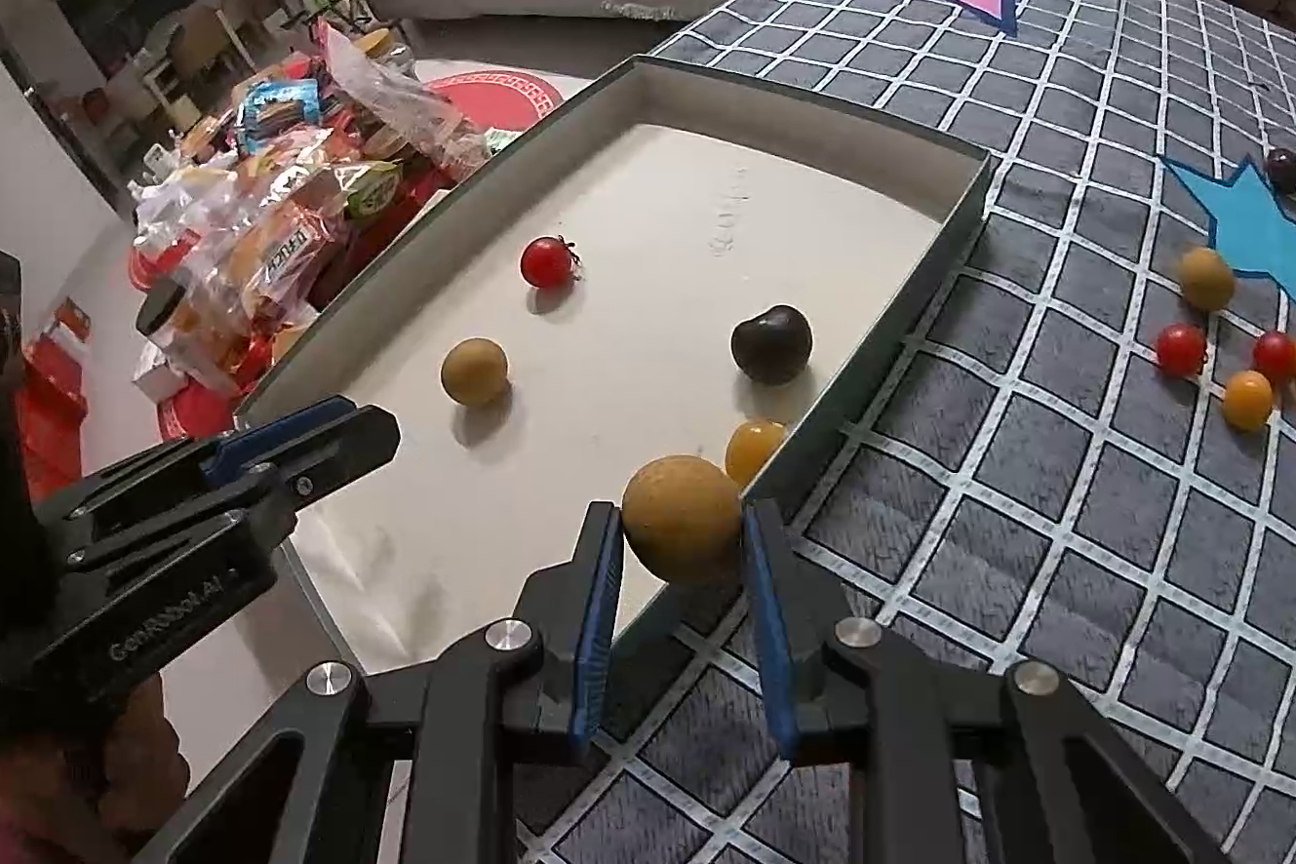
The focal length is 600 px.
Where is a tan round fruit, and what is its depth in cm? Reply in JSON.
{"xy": [680, 503], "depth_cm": 11.3}
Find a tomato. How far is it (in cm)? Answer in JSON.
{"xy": [549, 261], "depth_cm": 24.4}
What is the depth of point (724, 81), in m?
0.278
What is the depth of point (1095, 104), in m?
0.254
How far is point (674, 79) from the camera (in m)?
0.297
